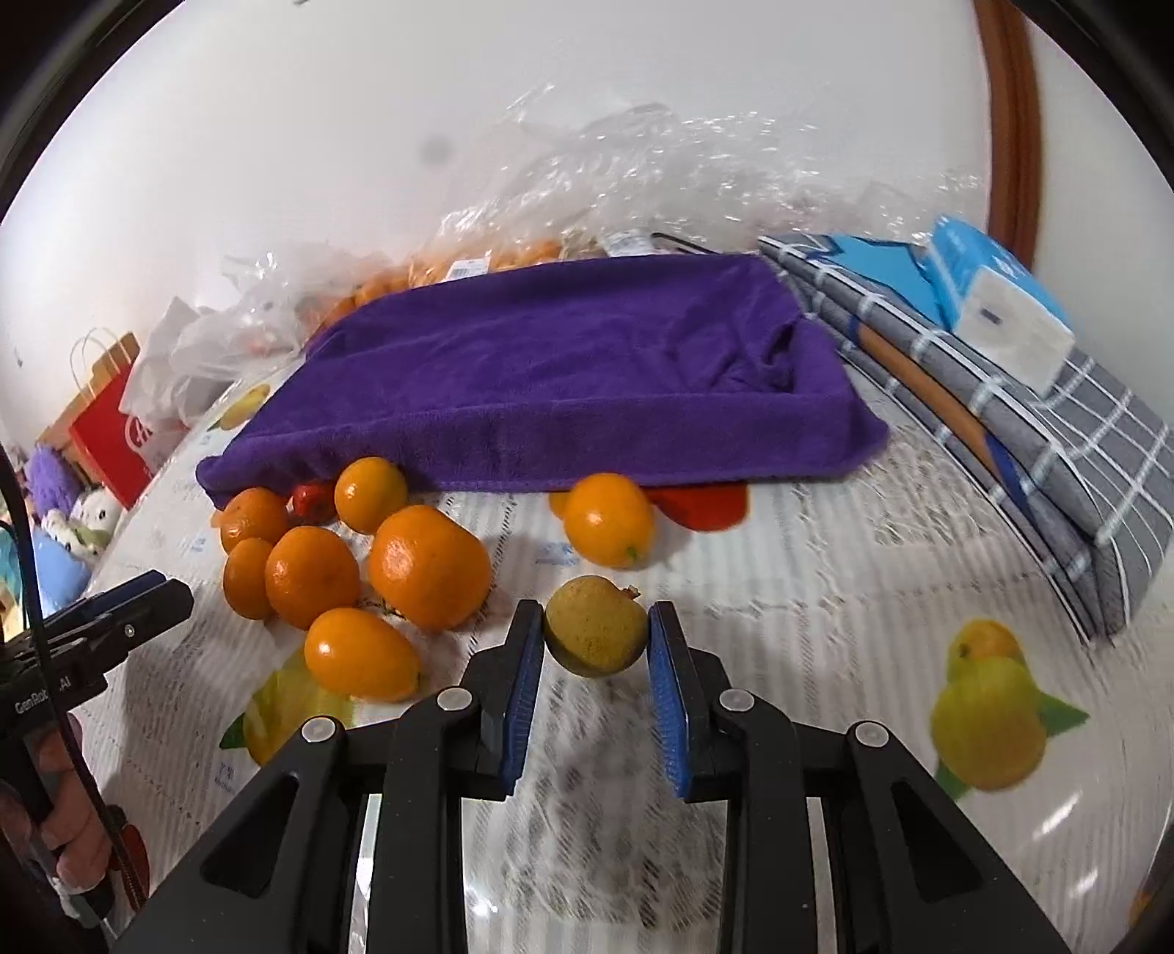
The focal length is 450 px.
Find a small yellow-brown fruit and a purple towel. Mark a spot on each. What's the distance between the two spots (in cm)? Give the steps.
Small yellow-brown fruit: pixel (595, 624), depth ≈ 10.4 cm
Purple towel: pixel (573, 382), depth ≈ 24.5 cm
Offset across the image ≈ 9.5 cm
Depth offset = 24.5 − 10.4 = 14.1 cm
Straight-line distance = √(offset across the image² + depth offset²) = √(9.5² + 14.1²) = 17.0 cm
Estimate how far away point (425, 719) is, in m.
0.067
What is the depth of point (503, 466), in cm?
18.8
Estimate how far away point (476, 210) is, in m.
0.411
